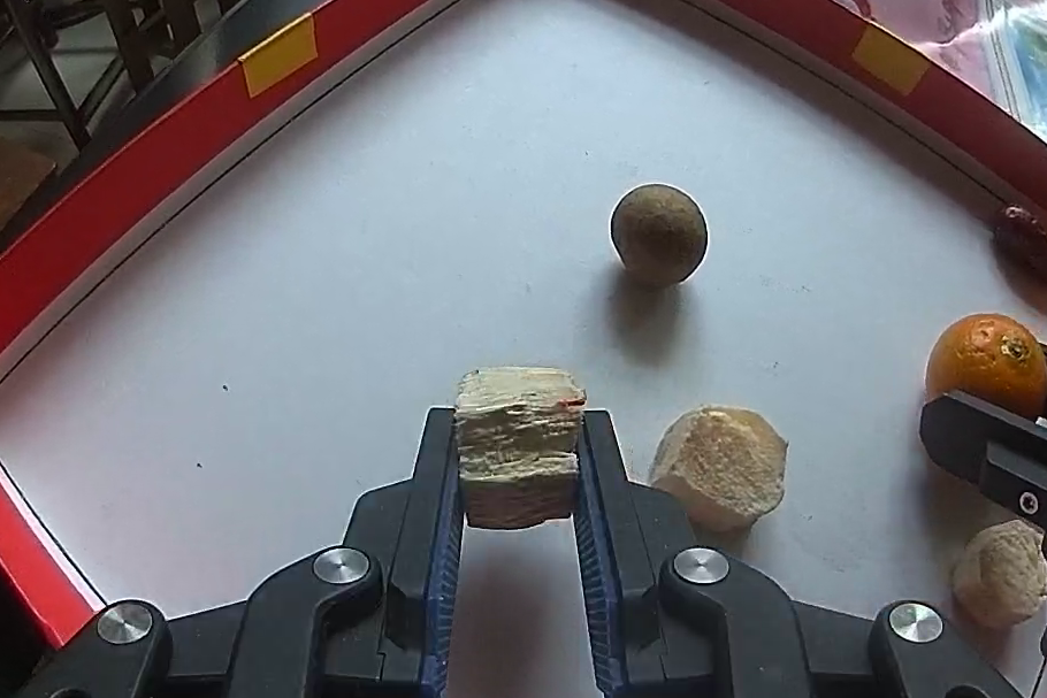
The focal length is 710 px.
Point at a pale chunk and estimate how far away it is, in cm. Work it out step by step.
Position in the image: (519, 415)
Opposite edges: (520, 367), (520, 527)
Size in pixels = 527 − 367 = 160 px
Real size ≈ 2.6 cm
Depth = focal length × real size ÷ size in pixels = 710 × 2.6 ÷ 160 = 11.5 cm
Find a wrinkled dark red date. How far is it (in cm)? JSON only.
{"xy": [1017, 234], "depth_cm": 18.2}
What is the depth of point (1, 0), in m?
0.905
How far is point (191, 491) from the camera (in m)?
0.132
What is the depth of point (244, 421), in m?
0.142
